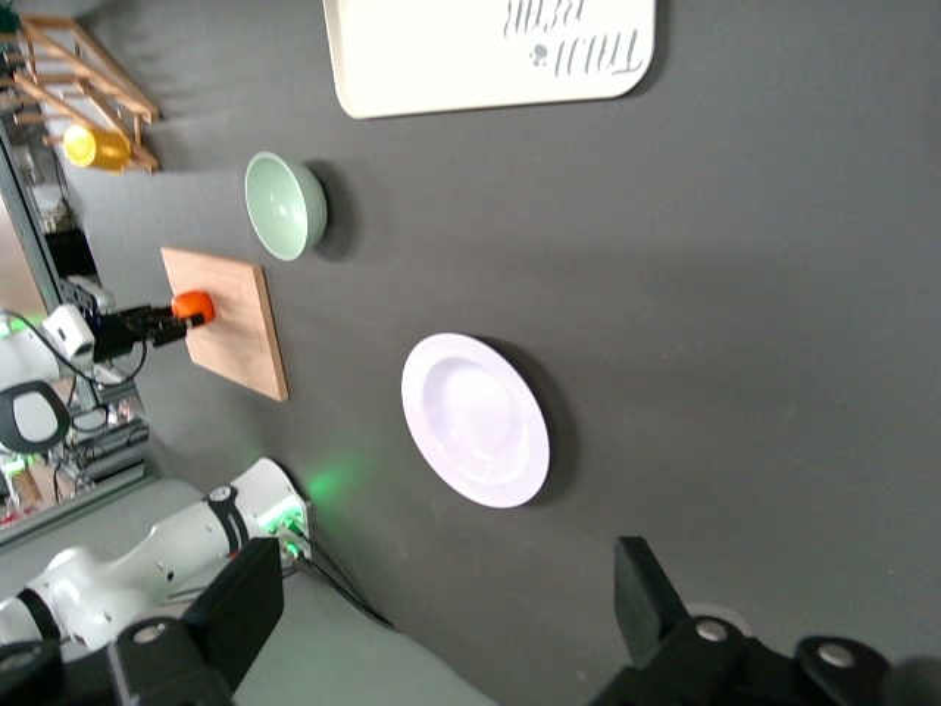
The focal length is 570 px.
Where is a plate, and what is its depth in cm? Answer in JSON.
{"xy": [475, 419], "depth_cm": 68.9}
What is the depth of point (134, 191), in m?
1.110
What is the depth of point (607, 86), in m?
0.462
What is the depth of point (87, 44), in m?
1.001
